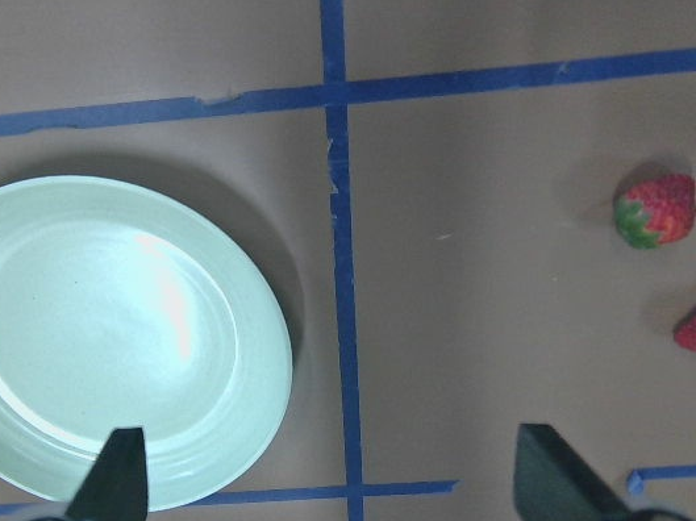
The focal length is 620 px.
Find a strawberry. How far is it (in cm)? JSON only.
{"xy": [653, 213], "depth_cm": 27.2}
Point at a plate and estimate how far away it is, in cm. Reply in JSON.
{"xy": [78, 305], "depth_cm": 31.9}
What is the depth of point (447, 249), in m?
0.31
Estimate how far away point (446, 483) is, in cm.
37.3
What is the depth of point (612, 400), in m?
0.34
